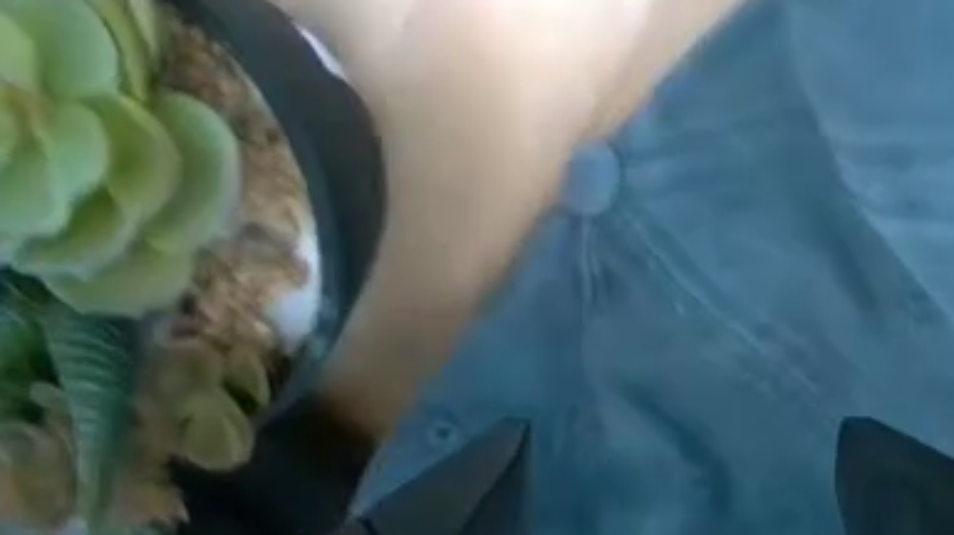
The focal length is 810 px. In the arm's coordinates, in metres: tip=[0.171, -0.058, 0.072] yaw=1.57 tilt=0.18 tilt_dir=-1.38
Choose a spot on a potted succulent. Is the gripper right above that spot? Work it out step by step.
Potted succulent: at (23, 107)
Where the gripper would land: (690, 294)
Error right in the picture ≈ -0.102 m
Error up in the picture ≈ 0.043 m
Picture right, in the arm's axes = (cos(yaw), sin(yaw)) = (cos(1.57), sin(1.57)) = (0.001, 1.000)
Picture up, in the arm's axes = (-sin(yaw), cos(yaw)) = (-1.000, 0.001)
Move = error right × picture right + error up × picture up = -0.102 × (0.001, 1.000) + 0.043 × (-1.000, 0.001) = (-0.043, -0.102) m
Goal = tip + move = (0.171, -0.058) + (-0.043, -0.102) = (0.128, -0.160) m
Length of the move = √((-0.043)² + (-0.102)²) = 0.111 m
Lined up (within 0.02 m)? 0.111 ≥ 0.02, so no
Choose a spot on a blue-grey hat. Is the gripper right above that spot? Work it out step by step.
Blue-grey hat: at (905, 330)
Where the gripper would land: (690, 294)
Error right in the picture ≈ 0.040 m
Error up in the picture ≈ 0.000 m
Picture right, in the arm's axes = (cos(yaw), sin(yaw)) = (cos(1.57), sin(1.57)) = (0.001, 1.000)
Picture up, in the arm's axes = (-sin(yaw), cos(yaw)) = (-1.000, 0.001)
Move = error right × picture right + error up × picture up = 0.040 × (0.001, 1.000) + 0.000 × (-1.000, 0.001) = (0.000, 0.040) m
Goal = tip + move = (0.171, -0.058) + (0.000, 0.040) = (0.171, -0.018) m
Length of the move = √(0.000² + 0.040²) = 0.040 m
Lined up (within 0.02 m)? 0.040 ≥ 0.02, so no
